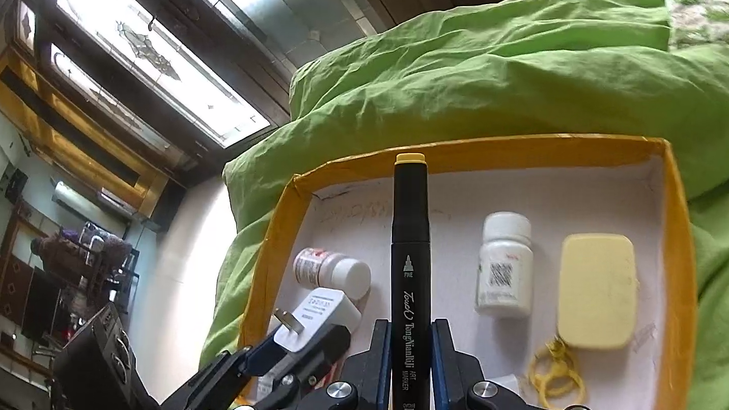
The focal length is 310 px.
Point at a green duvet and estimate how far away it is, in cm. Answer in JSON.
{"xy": [575, 57], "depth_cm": 15.8}
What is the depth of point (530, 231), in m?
0.175
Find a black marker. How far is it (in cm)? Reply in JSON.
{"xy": [410, 273], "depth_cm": 11.2}
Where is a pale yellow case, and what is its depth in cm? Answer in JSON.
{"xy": [597, 268], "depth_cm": 14.7}
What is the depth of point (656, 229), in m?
0.146
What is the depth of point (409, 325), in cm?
11.0
